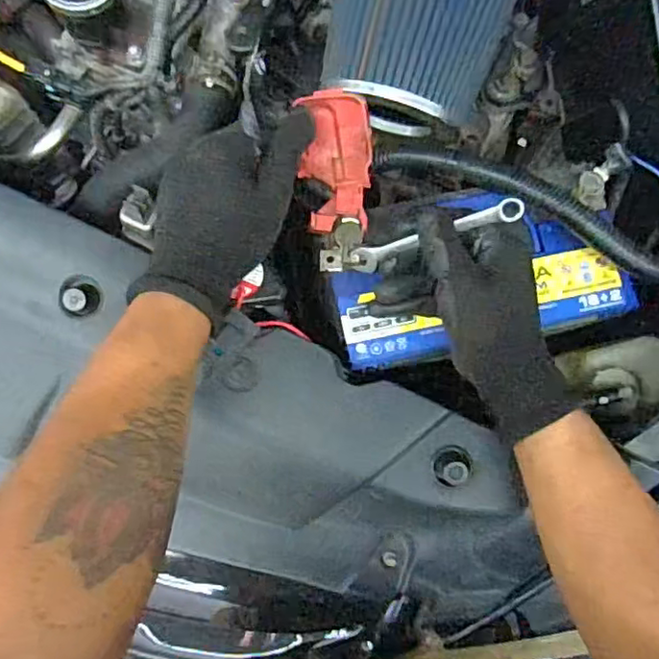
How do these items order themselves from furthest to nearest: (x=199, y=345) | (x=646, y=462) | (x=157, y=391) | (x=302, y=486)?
(x=302, y=486)
(x=646, y=462)
(x=199, y=345)
(x=157, y=391)

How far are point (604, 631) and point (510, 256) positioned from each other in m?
0.232

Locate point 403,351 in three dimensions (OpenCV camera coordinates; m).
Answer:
(0.056, 0.016, 0.468)

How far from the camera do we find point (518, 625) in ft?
1.492

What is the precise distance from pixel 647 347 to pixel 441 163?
8.88 inches

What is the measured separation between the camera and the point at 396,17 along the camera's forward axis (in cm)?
47.0

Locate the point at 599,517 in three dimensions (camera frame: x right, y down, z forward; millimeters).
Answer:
(154, 107, 351)

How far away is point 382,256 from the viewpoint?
17.66 inches

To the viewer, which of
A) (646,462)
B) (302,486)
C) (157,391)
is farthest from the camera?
(302,486)

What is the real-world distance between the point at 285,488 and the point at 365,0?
37.5cm

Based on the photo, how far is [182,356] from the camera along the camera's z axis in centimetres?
34.7

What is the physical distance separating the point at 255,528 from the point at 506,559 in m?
0.189

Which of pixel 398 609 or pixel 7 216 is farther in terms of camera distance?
pixel 398 609

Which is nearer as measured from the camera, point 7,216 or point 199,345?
point 199,345

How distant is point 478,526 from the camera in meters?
0.452

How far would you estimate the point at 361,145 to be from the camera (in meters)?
0.445

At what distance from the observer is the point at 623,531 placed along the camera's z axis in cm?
34.6

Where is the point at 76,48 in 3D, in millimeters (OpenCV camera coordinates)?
(-226, -250, 550)

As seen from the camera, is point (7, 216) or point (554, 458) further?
point (7, 216)

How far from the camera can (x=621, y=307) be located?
483 mm

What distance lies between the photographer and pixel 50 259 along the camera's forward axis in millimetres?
434

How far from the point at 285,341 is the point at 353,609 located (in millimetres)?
221
